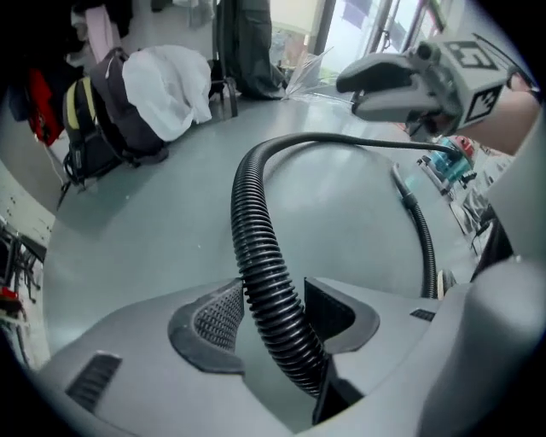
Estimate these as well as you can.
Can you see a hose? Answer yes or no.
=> Yes.
